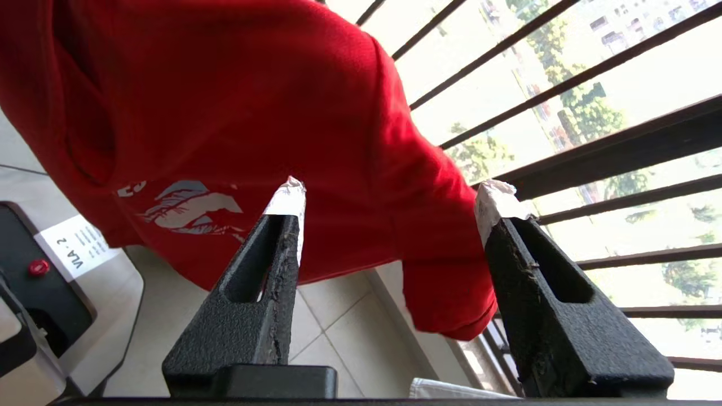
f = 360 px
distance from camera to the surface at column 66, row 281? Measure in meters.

Maybe 0.649 m.

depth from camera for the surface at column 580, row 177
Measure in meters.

That's 0.760 m.

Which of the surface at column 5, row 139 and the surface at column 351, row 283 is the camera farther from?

The surface at column 351, row 283 sits farther back.

